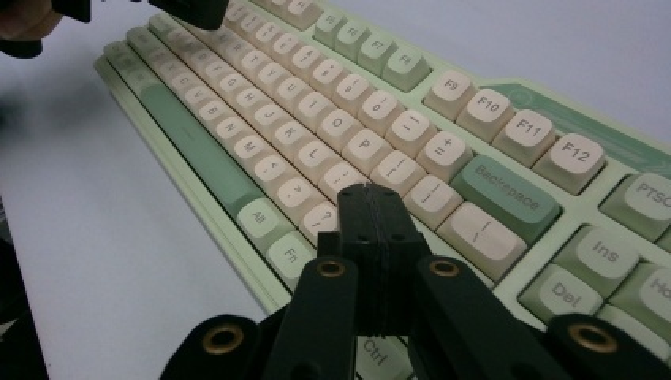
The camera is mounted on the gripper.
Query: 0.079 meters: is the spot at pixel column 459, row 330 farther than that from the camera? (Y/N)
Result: N.
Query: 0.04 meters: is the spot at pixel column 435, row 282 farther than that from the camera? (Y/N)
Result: Y.
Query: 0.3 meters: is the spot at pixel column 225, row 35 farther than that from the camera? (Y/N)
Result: N.
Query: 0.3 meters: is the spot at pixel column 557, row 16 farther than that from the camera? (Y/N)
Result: N.
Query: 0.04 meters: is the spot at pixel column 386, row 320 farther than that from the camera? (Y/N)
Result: Y.
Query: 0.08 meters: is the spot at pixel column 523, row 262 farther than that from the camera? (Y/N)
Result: Y.
